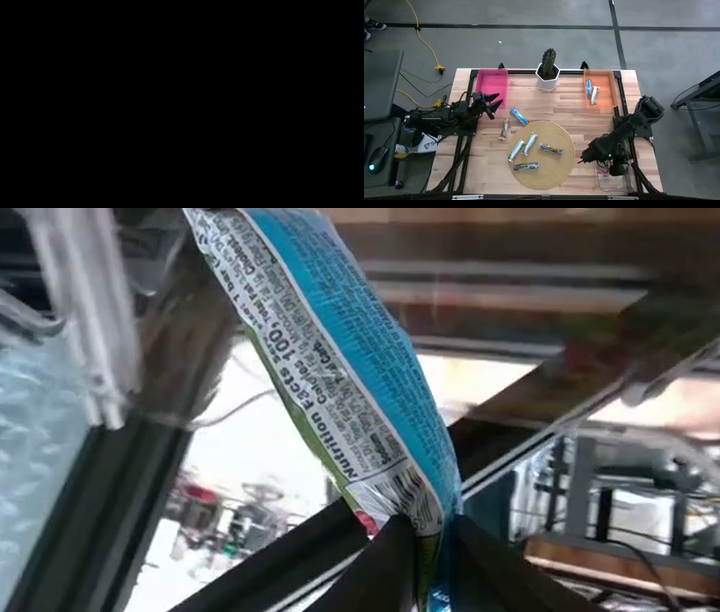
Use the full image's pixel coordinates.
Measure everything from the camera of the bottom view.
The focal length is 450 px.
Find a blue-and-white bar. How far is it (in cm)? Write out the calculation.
Location: (336, 359)
Edges: (277, 389), (396, 324)
Size in the image = √((396 − 277)² + (389 − 324)²) = 136 px
Physical size ≈ 3.1 cm
Distance from the camera = focal length × physical size / size in the image = 450 × 3.1 / 136 = 10.3 cm
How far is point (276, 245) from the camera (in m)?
0.10
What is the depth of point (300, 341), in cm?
9.9
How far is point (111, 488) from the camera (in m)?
0.20
